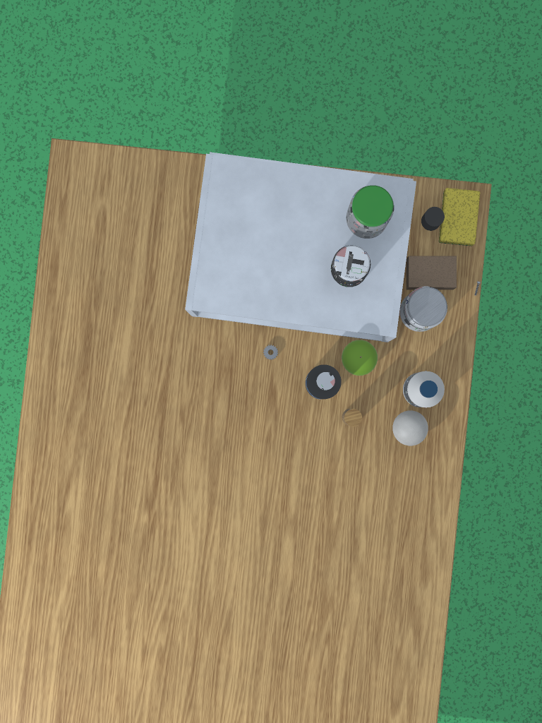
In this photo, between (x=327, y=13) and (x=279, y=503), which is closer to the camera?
(x=279, y=503)

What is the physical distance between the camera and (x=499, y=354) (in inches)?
119.55

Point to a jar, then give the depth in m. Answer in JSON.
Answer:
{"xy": [370, 212], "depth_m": 2.066}

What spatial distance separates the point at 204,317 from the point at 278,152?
0.813m

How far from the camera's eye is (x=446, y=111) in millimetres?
3056

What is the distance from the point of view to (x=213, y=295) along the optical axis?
2209 mm

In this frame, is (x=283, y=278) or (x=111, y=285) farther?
(x=111, y=285)

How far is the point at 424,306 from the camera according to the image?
224.8cm

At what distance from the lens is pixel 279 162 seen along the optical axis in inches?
87.21

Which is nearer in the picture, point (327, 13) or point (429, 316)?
point (429, 316)

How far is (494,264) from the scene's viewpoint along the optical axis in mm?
3044

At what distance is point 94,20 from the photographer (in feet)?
10.069

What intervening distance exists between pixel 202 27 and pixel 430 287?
1.141m

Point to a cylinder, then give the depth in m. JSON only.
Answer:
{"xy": [432, 218], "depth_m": 2.326}

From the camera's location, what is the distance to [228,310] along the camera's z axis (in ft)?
7.243

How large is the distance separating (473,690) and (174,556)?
1003mm

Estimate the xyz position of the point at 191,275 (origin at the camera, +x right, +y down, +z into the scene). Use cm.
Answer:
(-13.6, -14.7, 221.0)

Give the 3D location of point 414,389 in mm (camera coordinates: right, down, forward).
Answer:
(252, 49, 2263)

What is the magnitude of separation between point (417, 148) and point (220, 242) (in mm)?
993
